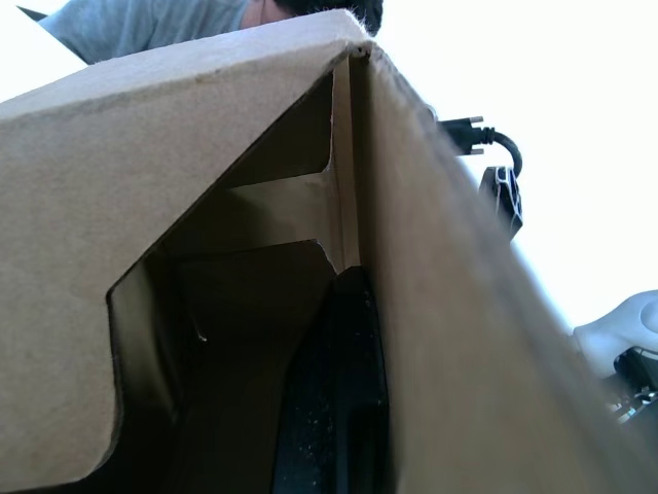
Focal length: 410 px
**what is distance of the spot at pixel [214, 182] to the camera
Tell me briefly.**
Estimated at 5 cm.

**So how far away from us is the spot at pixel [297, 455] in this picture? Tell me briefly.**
About 5 cm.

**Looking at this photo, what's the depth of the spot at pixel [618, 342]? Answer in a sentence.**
I'd estimate 32 cm.

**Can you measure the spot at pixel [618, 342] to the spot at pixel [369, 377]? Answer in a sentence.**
My estimate is 35 cm.

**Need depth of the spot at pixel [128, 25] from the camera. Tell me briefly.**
About 76 cm.

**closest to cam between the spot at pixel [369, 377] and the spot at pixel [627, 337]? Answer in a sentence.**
The spot at pixel [369, 377] is closest.

